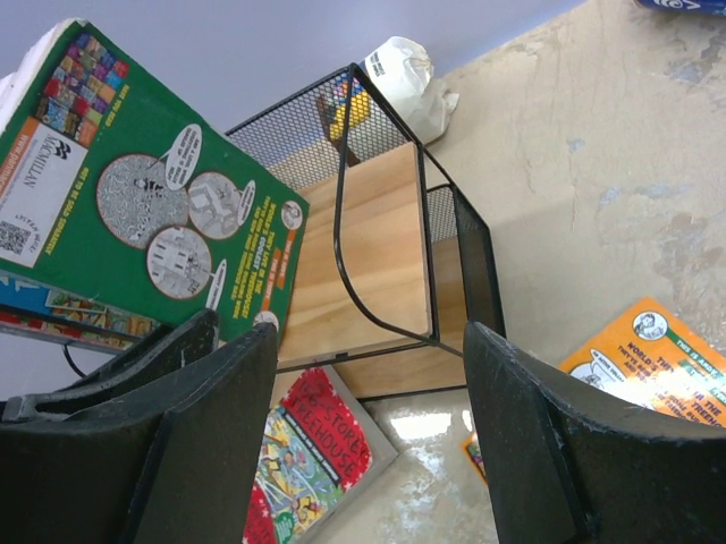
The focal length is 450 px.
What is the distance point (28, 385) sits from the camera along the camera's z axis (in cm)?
66.6

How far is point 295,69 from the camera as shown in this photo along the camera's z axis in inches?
22.49

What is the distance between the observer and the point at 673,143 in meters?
0.393

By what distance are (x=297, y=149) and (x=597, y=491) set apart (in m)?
0.322

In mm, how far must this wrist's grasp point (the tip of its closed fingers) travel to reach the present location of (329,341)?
168

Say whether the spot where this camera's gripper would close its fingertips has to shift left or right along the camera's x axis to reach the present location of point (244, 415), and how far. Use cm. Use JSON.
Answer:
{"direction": "left", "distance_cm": 3.1}

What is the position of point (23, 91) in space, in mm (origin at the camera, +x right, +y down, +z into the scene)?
(-167, -90, 211)

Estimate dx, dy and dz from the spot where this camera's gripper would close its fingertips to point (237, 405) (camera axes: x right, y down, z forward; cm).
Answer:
(-3.1, 1.2, -4.3)

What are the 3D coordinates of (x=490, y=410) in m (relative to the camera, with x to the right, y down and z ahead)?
(0.031, 0.034, 0.115)

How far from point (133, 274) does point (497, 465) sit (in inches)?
9.00

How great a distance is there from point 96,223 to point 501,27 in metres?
0.496

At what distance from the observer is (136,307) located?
0.257 metres

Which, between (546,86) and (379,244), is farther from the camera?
(546,86)

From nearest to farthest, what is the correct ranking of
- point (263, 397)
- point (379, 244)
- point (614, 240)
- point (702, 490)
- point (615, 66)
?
point (702, 490) → point (263, 397) → point (379, 244) → point (614, 240) → point (615, 66)

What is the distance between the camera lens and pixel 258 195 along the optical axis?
0.330 m

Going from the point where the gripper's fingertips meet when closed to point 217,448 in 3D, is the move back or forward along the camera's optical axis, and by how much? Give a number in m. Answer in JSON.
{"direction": "back", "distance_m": 0.056}

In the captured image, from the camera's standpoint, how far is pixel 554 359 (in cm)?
38.7

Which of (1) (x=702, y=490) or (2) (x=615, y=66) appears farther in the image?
(2) (x=615, y=66)

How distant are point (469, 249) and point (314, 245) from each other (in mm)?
136

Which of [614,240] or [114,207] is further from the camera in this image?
[614,240]

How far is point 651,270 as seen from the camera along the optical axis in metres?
0.368

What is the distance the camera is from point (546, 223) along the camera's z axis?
0.433 m

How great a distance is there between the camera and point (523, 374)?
0.096 meters

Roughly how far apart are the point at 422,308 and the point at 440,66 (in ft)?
1.347

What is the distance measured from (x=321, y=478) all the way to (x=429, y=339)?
24.4 centimetres

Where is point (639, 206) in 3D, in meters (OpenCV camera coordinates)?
(0.236, -0.064, 0.391)

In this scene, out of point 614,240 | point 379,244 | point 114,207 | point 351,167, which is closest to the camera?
point 114,207
